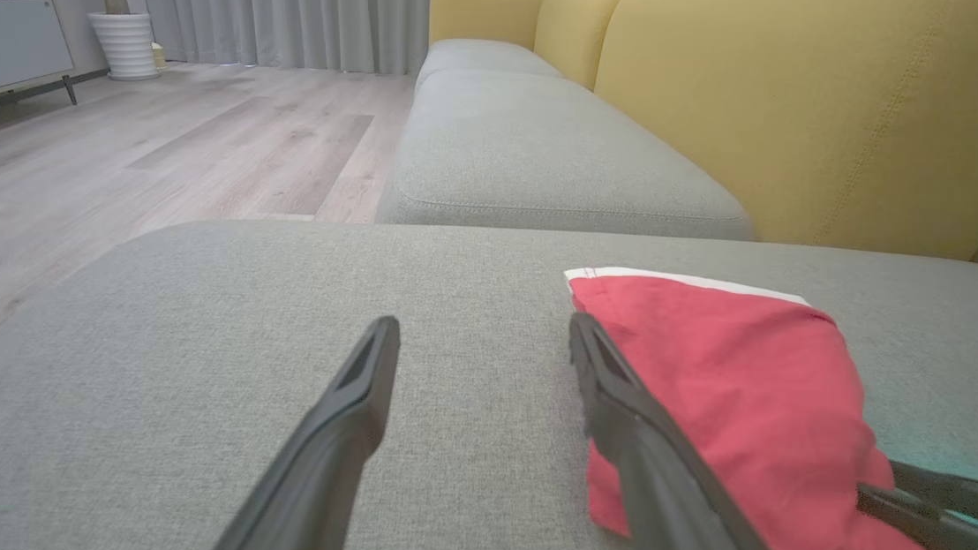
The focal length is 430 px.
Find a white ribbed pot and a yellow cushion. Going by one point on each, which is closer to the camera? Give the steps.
White ribbed pot: at (122, 30), depth ≈ 245.0 cm
Yellow cushion: at (839, 80), depth ≈ 55.3 cm
Comparison: 55.3 < 245.0
Closer: yellow cushion
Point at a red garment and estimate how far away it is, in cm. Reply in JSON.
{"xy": [738, 357], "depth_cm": 21.4}
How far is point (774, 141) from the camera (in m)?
0.660
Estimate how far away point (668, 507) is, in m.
0.061
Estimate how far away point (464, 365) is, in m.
0.259
